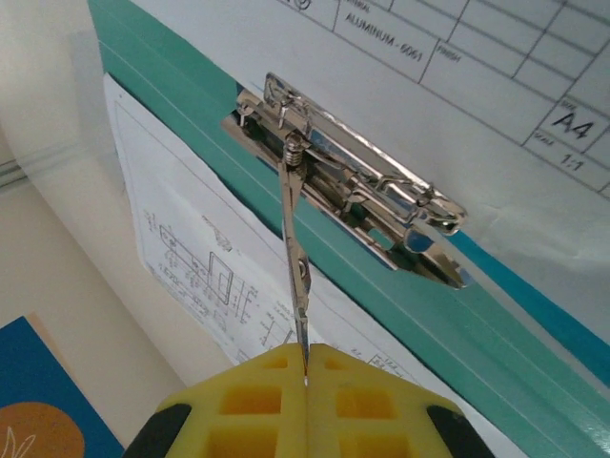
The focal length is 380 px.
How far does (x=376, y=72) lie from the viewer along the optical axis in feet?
0.303

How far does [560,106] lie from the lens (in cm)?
7.0

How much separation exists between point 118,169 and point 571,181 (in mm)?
283

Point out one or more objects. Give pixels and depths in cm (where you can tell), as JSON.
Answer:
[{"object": "thin silver lever", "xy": [294, 248], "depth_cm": 9.8}, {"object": "clip", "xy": [353, 181], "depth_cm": 11.7}, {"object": "pale table", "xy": [48, 191]}, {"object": "teal folder", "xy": [457, 334], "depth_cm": 12.1}]

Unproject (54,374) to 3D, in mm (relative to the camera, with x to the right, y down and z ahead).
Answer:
(-415, 243, 620)

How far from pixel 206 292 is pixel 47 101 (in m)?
0.224

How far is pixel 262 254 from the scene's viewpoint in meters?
0.186

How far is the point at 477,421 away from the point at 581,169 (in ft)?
0.344

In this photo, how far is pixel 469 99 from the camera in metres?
0.081

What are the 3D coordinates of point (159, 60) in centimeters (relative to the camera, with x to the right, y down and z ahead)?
(-6.2, -7.3, 16.1)

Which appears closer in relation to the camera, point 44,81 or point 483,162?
point 483,162

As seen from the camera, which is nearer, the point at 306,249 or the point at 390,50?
the point at 390,50

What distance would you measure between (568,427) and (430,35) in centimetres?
11.5

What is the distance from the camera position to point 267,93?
12.4 centimetres

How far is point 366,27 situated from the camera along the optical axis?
0.088 meters

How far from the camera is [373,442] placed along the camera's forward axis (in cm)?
5.8

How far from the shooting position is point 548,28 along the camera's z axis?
0.215 ft

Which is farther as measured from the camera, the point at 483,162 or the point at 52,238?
the point at 52,238
